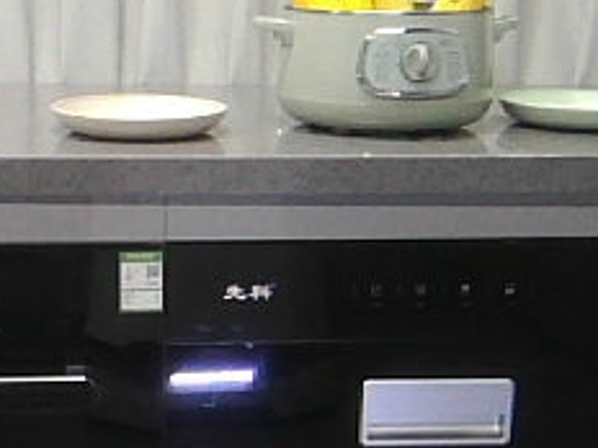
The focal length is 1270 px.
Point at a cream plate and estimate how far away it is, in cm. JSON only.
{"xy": [140, 114], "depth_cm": 145.5}
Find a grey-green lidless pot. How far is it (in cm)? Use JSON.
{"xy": [385, 70], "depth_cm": 133.7}
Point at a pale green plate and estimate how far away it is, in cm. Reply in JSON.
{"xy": [588, 109], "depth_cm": 142.4}
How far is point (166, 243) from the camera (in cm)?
128.8
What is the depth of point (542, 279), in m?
1.332
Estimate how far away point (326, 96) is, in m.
1.377
